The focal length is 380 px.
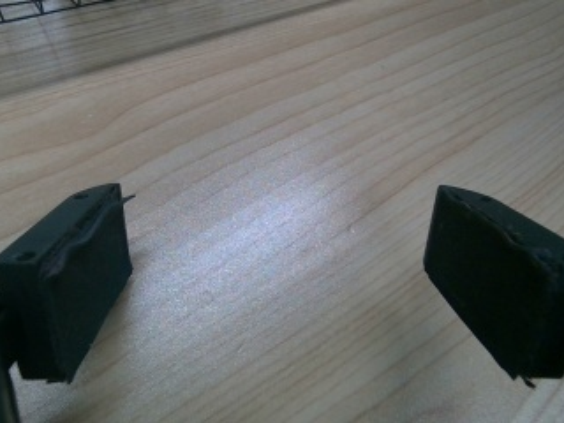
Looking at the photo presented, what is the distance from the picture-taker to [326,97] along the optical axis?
0.505 ft

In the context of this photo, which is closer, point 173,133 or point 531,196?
point 173,133

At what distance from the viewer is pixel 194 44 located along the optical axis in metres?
0.15

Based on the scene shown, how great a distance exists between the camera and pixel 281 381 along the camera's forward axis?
9.9 centimetres

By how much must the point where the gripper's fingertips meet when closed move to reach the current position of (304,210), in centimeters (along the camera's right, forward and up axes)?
(0.5, 1.4, 0.2)

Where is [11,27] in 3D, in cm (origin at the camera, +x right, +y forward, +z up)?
(-10.2, 13.6, 7.0)

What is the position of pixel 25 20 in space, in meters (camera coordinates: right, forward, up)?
(-0.099, 0.139, 0.074)

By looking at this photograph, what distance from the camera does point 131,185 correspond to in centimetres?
11.6

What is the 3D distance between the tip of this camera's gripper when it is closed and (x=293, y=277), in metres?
0.02

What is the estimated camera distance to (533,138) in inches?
6.62

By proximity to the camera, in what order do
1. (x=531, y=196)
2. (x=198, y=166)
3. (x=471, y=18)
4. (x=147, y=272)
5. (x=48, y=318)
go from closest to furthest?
(x=48, y=318), (x=147, y=272), (x=198, y=166), (x=531, y=196), (x=471, y=18)

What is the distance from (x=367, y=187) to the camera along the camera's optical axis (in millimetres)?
136

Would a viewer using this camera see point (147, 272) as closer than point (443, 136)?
Yes

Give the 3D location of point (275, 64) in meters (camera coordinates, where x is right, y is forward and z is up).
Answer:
(-0.003, 0.157, 0.060)

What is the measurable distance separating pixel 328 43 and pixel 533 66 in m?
0.10

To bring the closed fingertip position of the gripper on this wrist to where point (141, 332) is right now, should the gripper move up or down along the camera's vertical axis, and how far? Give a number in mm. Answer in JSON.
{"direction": "down", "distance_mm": 29}

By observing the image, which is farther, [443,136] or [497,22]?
[497,22]

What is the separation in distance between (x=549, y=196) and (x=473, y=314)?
0.10m

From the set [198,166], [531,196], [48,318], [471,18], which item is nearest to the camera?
[48,318]

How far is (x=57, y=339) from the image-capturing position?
0.06 m

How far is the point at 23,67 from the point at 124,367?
110 mm

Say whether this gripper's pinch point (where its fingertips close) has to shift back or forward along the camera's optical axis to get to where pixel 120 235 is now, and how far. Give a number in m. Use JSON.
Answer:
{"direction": "back", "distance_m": 0.026}

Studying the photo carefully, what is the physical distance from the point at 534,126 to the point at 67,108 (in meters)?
0.19

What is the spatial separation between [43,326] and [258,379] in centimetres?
5.5

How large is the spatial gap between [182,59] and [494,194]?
0.424 ft

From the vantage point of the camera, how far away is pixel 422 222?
133 millimetres

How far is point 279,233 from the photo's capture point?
11.9 centimetres
